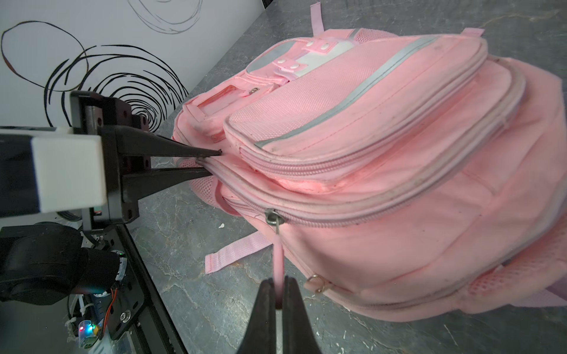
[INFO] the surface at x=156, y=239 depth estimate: 14.3 in
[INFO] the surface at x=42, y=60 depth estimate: 15.7 in
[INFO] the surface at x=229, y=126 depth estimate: 7.0 in
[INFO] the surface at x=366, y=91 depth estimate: 5.7 in
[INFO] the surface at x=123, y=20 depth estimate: 18.0 in
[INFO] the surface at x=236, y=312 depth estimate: 10.2 in
